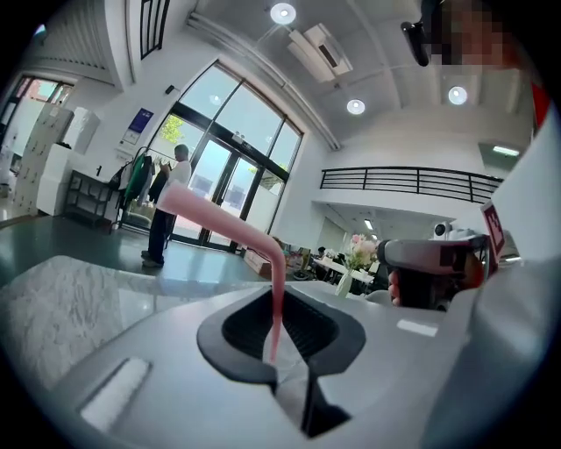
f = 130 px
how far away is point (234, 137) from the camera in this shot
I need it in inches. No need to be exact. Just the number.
91

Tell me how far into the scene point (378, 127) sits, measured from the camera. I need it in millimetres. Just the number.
2881

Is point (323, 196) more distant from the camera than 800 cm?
no

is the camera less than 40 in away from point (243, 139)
no

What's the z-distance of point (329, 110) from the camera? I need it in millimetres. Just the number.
3373

